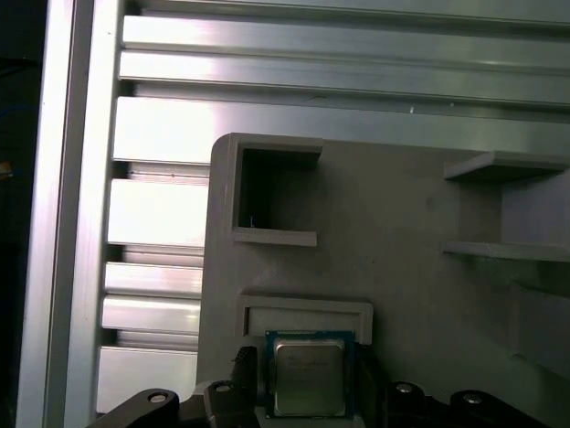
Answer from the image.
How far is the spot at pixel (510, 28) away from the spot at pixel (444, 51)? Report lengths in centimeters. Answer in a sentence.
=> The distance of the spot at pixel (510, 28) from the spot at pixel (444, 51) is about 3.6 centimetres.
Give the 3D distance separating the spot at pixel (65, 397) and the spot at pixel (328, 307). Report lengths in centimeters. Answer in a sentence.
=> Measured in 3D, the distance from the spot at pixel (65, 397) to the spot at pixel (328, 307) is 13.3 centimetres.
Is the spot at pixel (153, 172) in excess of 31 centimetres from the lens?
=> No
depth of the spot at pixel (510, 28)
Report lengths in centimeters. Answer in a sentence.
=> The image puts the spot at pixel (510, 28) at a depth of 17.8 centimetres.
What is the true 3D distance from the spot at pixel (153, 172) to the spot at pixel (205, 61)? Report lengths in centimeters. Answer in a sentence.
=> A string stretched from the spot at pixel (153, 172) to the spot at pixel (205, 61) would measure 6.0 centimetres.
Depth estimate for the spot at pixel (328, 307), please. Report lengths in centimeters. Answer in a sentence.
=> The spot at pixel (328, 307) lies at roughly 15.4 centimetres from the camera.
Camera distance of the spot at pixel (444, 51)? Report lengths in centimeters. Answer in a sentence.
=> The spot at pixel (444, 51) is at a depth of 17.6 centimetres.
